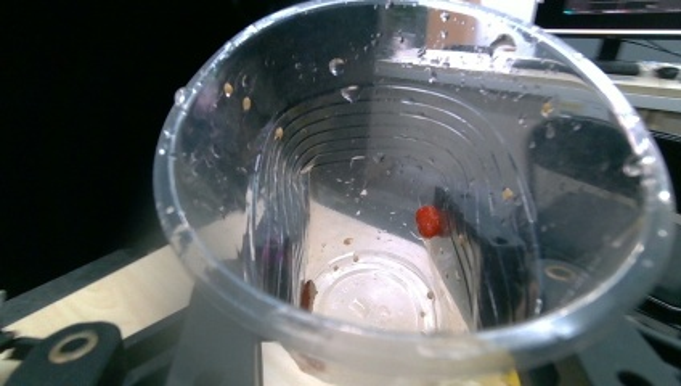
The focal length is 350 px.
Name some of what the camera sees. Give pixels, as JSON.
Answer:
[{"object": "cup", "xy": [410, 201]}]

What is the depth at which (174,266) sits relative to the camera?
1.705 ft

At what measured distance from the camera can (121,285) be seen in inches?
19.15
